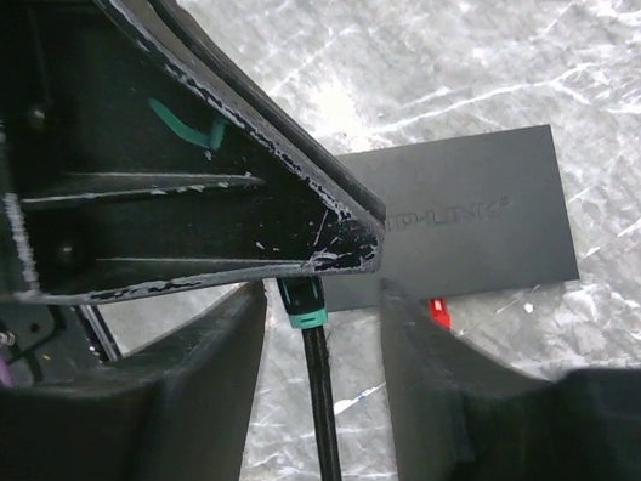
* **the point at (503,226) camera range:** 0.292 meters.
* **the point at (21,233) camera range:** 0.099 meters.
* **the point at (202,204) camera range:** 0.114 meters.
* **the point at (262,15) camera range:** 0.353 meters.
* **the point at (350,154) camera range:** 0.309 meters.
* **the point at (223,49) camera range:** 0.353 meters.
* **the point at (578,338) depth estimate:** 0.303 meters.
